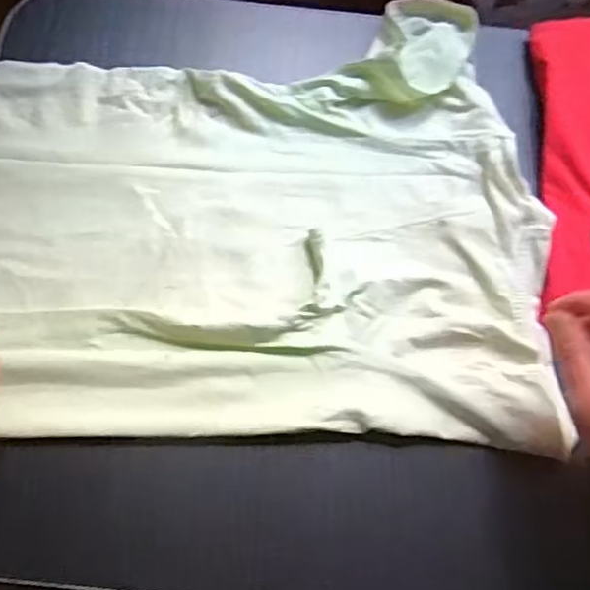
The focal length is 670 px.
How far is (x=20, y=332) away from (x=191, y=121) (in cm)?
21.7

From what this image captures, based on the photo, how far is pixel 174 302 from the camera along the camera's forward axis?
485mm

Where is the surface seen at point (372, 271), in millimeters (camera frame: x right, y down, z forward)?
(56, -19, 512)

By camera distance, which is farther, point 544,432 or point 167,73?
point 167,73

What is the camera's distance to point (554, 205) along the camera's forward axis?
1.794ft

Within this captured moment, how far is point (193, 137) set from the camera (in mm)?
539

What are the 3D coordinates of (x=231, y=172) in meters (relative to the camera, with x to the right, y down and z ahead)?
(-0.053, -0.098, 0.531)

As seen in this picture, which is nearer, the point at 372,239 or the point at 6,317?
the point at 6,317

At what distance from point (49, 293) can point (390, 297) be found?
0.832 feet

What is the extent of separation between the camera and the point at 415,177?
0.552 metres

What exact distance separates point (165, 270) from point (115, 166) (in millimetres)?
99

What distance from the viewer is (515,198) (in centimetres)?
54.1

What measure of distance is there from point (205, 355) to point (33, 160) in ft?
0.691

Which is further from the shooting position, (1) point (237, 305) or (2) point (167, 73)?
(2) point (167, 73)

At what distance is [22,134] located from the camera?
1.698 feet

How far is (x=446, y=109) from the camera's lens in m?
0.576

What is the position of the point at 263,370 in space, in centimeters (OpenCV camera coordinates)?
(-2.5, 5.3, 47.8)

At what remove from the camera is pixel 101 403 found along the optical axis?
459 millimetres

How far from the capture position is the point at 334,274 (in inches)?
19.97

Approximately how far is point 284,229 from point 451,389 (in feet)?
0.558

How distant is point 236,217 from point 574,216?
0.854ft
